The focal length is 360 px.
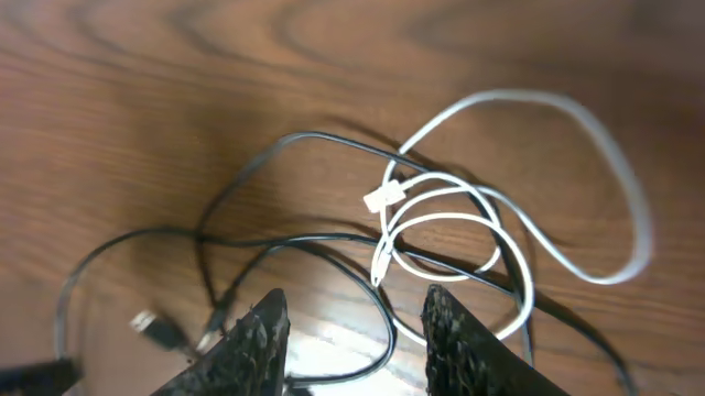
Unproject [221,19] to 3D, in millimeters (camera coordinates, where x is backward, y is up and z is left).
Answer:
(-291, 146, 104)

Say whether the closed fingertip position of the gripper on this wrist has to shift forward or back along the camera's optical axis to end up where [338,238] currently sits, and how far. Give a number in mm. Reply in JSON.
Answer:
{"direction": "forward", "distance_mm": 163}

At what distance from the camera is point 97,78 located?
1.057ft

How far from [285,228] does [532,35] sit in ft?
0.70

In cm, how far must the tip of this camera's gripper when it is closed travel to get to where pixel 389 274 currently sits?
15.8

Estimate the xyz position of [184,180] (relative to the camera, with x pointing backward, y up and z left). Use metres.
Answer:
(-0.294, 0.013, 0.136)

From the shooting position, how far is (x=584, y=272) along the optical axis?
21.8 centimetres

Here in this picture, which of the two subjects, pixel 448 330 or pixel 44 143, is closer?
pixel 448 330

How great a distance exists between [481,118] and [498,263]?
9.6 cm

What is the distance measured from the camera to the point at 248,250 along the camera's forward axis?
27.7 cm

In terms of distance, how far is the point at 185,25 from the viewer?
11.81 inches

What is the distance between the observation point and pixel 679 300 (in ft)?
0.68

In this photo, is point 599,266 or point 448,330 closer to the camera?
point 448,330

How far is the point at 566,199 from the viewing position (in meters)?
0.22

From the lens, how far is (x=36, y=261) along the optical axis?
332 mm

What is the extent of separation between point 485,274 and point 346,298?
9.6 centimetres

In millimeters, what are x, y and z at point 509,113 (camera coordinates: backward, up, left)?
(-233, 54, -105)

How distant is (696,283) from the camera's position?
0.669 ft

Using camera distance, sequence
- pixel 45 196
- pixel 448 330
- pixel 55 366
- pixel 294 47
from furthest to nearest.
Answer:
pixel 45 196
pixel 294 47
pixel 55 366
pixel 448 330

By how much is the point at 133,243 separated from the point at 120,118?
112 mm

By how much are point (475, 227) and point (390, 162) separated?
0.07 metres

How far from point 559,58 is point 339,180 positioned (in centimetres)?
16.4

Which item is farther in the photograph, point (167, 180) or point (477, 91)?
point (167, 180)

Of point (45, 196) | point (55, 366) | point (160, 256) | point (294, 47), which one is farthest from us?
point (45, 196)

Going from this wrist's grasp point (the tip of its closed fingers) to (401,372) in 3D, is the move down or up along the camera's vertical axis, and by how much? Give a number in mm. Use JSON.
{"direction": "down", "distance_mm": 86}

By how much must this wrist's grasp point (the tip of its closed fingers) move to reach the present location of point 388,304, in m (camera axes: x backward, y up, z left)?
(-0.154, -0.040, -0.027)

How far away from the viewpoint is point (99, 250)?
1.030 ft
